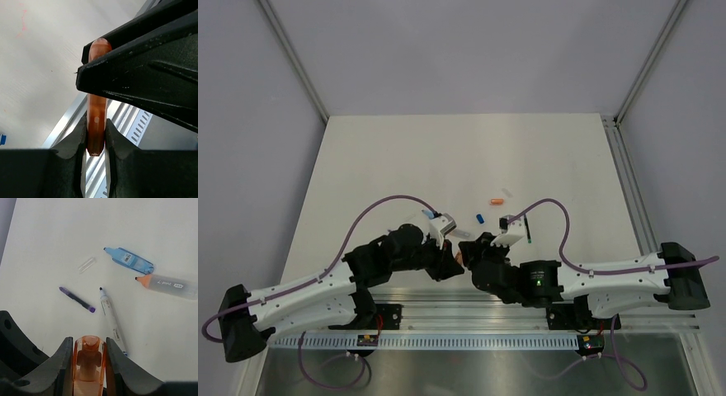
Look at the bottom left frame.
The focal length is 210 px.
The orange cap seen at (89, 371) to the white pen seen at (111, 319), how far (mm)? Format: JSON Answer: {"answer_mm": 214}
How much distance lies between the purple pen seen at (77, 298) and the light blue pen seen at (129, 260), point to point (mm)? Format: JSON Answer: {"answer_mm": 126}
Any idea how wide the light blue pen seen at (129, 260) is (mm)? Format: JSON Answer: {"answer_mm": 26}
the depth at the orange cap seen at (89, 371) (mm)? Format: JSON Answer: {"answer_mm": 147}
